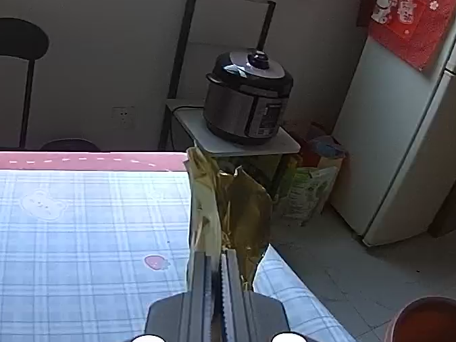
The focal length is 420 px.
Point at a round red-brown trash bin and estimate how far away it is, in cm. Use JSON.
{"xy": [434, 326], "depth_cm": 57.1}
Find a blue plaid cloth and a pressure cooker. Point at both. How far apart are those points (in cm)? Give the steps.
Blue plaid cloth: pixel (17, 265), depth ≈ 43.5 cm
Pressure cooker: pixel (250, 88), depth ≈ 126.9 cm
Difference in the image plane ≈ 49.0 cm
Depth difference = 126.9 - 43.5 = 83.4 cm
Straight-line distance = √(difference in the image plane² + depth difference²) = √(49.0² + 83.4²) = 96.7 cm
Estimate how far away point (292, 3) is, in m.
1.576
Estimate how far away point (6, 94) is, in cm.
128.0
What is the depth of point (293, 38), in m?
1.675
